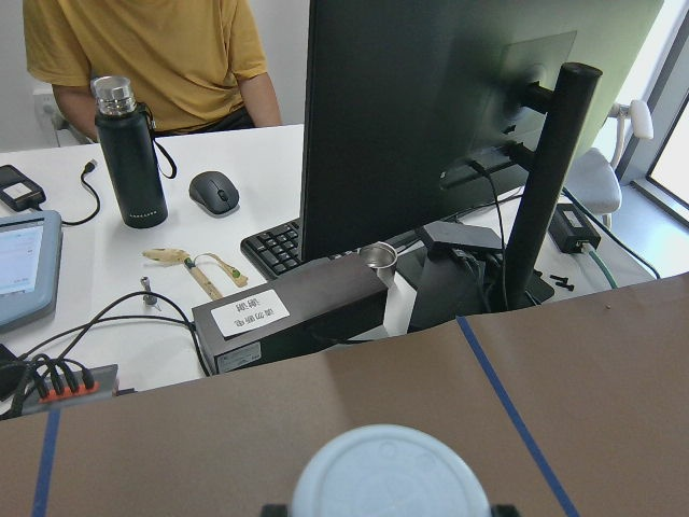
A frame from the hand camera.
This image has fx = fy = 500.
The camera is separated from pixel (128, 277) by 0.71 m.
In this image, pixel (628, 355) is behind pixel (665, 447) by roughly 0.07 m.
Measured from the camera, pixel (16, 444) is 0.41 m away.
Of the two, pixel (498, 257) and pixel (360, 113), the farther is pixel (498, 257).
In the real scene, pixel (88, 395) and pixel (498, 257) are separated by 0.56 m, point to point.
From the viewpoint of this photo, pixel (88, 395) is 0.53 m away.
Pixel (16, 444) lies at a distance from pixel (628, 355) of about 0.58 m.
